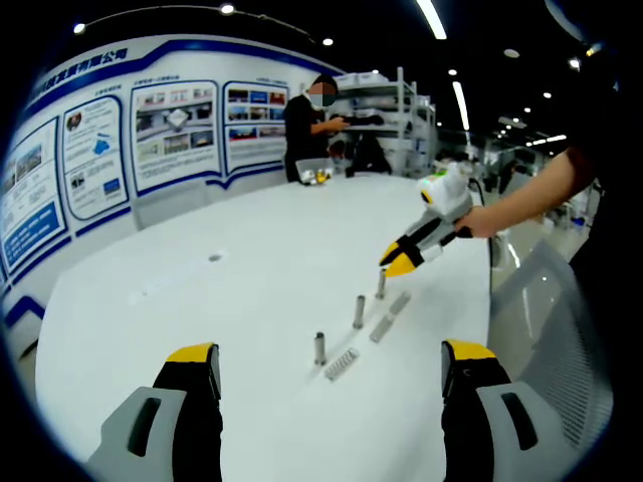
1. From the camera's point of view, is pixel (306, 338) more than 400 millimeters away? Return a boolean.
false
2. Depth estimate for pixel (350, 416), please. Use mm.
183 millimeters
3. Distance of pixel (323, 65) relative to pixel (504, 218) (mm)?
3648 millimeters
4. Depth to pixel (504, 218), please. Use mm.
247 millimeters
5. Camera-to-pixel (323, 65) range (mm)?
2502 millimeters
